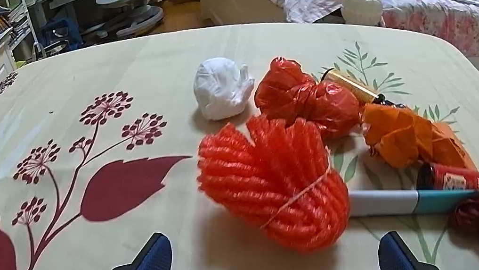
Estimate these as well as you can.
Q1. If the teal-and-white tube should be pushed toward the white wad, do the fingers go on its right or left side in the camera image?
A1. Right.

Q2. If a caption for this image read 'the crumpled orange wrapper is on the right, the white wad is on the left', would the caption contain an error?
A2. No.

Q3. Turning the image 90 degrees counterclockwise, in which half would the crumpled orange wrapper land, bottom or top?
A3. Top.

